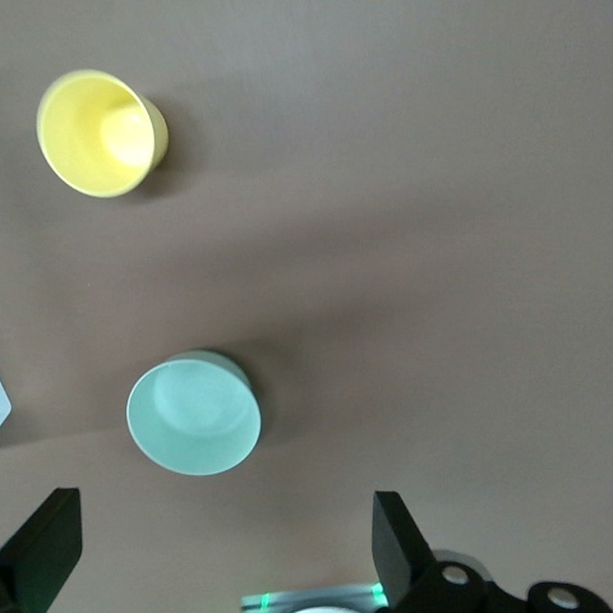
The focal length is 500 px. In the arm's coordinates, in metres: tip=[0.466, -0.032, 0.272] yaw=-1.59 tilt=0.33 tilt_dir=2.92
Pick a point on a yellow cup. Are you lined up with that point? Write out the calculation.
Yellow cup: at (100, 132)
Spot straight below the gripper: (269, 253)
Offset right in the image ≈ -0.125 m
Offset up in the image ≈ 0.101 m
Image right, in the arm's axes = (cos(yaw), sin(yaw)) = (cos(-1.59), sin(-1.59)) = (-0.019, -1.000)
Image up, in the arm's axes = (-sin(yaw), cos(yaw)) = (1.000, -0.019)
Move = offset right × image right + offset up × image up = -0.125 × (-0.019, -1.000) + 0.101 × (1.000, -0.019) = (0.103, 0.123) m
New position = tip + move = (0.466, -0.032) + (0.103, 0.123) = (0.569, 0.091) m
Distance to move = √(0.103² + 0.123²) = 0.160 m
Lined up (within 0.02 m)? 0.160 ≥ 0.02, so no
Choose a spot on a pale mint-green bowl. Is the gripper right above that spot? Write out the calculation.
Pale mint-green bowl: at (192, 416)
Spot straight below the gripper: (269, 253)
Offset right in the image ≈ -0.078 m
Offset up in the image ≈ -0.166 m
Image right, in the arm's axes = (cos(yaw), sin(yaw)) = (cos(-1.59), sin(-1.59)) = (-0.019, -1.000)
Image up, in the arm's axes = (-sin(yaw), cos(yaw)) = (1.000, -0.019)
Move = offset right × image right + offset up × image up = -0.078 × (-0.019, -1.000) + (-0.166) × (1.000, -0.019) = (-0.165, 0.081) m
New position = tip + move = (0.466, -0.032) + (-0.165, 0.081) = (0.301, 0.049) m
Distance to move = √((-0.165)² + 0.081²) = 0.184 m
Lined up (within 0.02 m)? 0.184 ≥ 0.02, so no
